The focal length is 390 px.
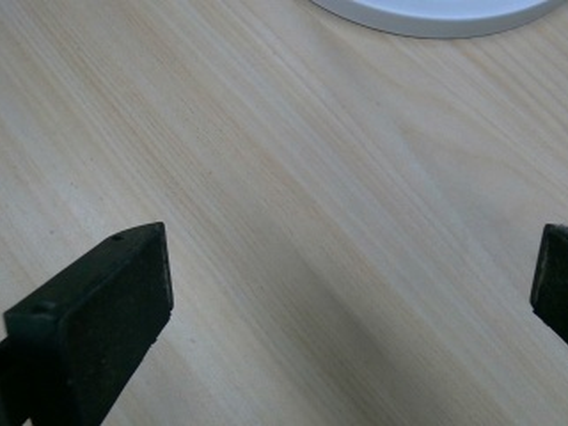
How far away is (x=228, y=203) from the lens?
0.168 metres

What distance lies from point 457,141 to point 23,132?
0.193m

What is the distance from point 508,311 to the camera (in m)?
0.151

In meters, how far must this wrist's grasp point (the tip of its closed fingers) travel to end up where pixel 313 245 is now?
0.051

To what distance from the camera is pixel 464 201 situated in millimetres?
162

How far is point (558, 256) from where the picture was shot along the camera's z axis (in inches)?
3.25

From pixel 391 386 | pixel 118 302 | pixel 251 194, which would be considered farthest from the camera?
pixel 251 194

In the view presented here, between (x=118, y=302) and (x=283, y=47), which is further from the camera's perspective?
(x=283, y=47)

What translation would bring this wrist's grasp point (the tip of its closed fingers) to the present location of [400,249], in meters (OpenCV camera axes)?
(0.031, 0.009, 0.048)

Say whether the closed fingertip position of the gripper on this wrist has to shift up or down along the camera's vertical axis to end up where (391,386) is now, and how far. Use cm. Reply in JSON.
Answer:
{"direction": "down", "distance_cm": 6.1}

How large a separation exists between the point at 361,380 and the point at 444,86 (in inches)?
5.34

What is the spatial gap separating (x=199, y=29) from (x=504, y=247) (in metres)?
0.172

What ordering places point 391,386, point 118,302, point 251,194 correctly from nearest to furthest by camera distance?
point 118,302, point 391,386, point 251,194

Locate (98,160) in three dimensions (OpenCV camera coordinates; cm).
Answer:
(-8.0, -2.3, 17.5)

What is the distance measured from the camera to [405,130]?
6.72 inches

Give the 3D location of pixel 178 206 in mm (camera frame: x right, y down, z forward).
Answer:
(-44, -3, 169)

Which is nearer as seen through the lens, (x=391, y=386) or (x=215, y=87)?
(x=391, y=386)

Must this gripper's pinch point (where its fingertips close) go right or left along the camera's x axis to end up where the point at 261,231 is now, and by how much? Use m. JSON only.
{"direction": "left", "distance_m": 0.028}

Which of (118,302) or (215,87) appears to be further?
(215,87)

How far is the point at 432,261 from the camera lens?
157 mm

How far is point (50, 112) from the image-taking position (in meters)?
0.182

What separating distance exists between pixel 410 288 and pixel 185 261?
9.4 centimetres

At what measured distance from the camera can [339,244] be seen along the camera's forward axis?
0.161 m

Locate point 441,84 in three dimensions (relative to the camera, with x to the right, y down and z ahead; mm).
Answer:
(74, -60, 175)

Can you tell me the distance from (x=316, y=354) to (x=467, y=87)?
13.8 cm

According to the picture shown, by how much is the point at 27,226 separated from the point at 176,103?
81 millimetres

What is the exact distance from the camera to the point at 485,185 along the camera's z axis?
163 mm
